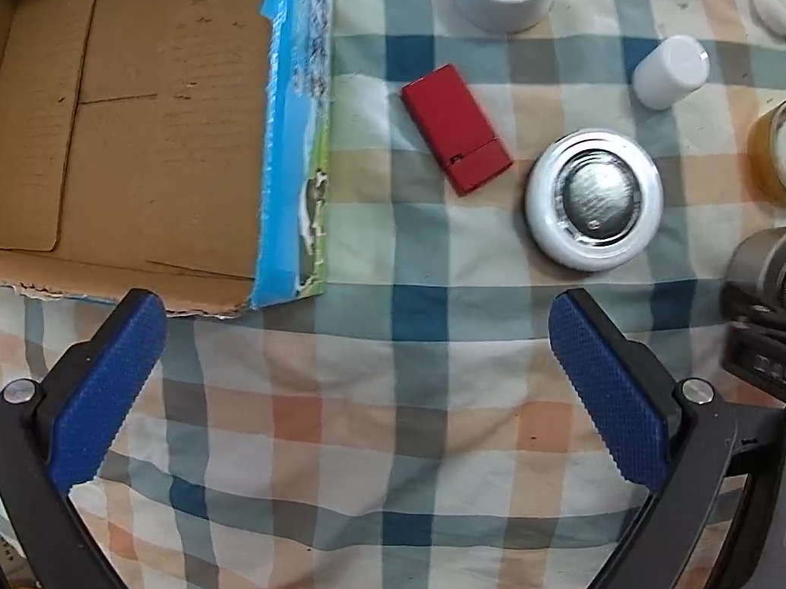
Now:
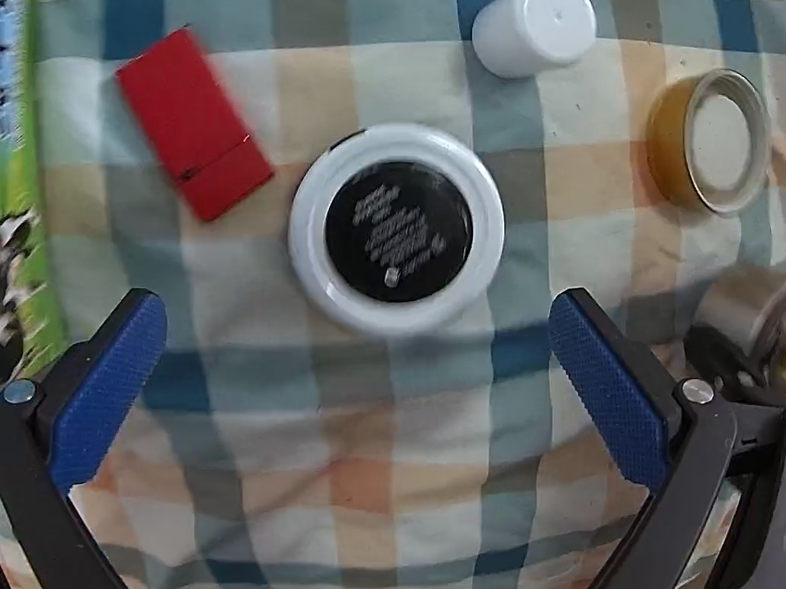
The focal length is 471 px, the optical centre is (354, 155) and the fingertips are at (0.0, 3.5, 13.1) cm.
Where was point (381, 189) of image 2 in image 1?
[588, 166]
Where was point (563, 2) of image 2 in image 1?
[689, 52]
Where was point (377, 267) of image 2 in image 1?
[586, 219]
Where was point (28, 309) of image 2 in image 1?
[319, 243]
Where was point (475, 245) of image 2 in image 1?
[644, 208]
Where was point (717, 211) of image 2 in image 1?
out of view
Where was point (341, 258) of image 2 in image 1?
[564, 213]
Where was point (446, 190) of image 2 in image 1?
[627, 172]
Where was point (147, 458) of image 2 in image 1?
[364, 400]
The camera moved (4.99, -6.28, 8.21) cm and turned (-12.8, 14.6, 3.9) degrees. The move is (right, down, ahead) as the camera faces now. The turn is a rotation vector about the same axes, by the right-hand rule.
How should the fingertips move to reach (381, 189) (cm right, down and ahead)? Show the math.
In image 1: (588, 166)
Lens distortion: noticeable, but triangulation still works here
Without the rotation = (588, 166) rotated by (12.8, -14.6, -3.9) degrees = (452, 52)
Parallax in y = 52 − 189 = -137 px
Pixels from centre = 52 − 155 = -103 px
Depth = (focal length × move down − pixels from centre × move ahead) / parallax = (471 × (-6.28) − (-103) × 8.21) / (-137) = (-2957.88 − (-845.63)) / (-137) = -2112.25 / (-137) = 15.4 cm
Right of the camera = (x − centre x) × depth / focal length = (381 − 354) × 15.4 / 471 = 0.9 cm
Down from the camera = (y − centre y) × depth / focal length = (189 − 155) × 15.4 / 471 = 1.1 cm
Offset = (right, down, depth) − fingertips = (0.9, 1.1, 15.4) − (0.0, 3.5, 13.1) = (0.9, -2.4, 2.3) cm
If I closed now, would that point be between the fingertips? no
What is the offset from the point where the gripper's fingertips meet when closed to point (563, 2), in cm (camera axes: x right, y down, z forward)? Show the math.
In image 1: (689, 52)
Lens distortion: too large to triangulate
Estimated depth ≈ 13.7 cm
Right of the camera ≈ 6.8 cm
Down from the camera ≈ -5.0 cm
Offset = (right, down, depth) − fingertips = (6.8, -5.0, 13.7) − (0.0, 3.5, 13.1) = (6.8, -8.5, 0.6) cm
If I closed now, would that point be between the fingertips? no
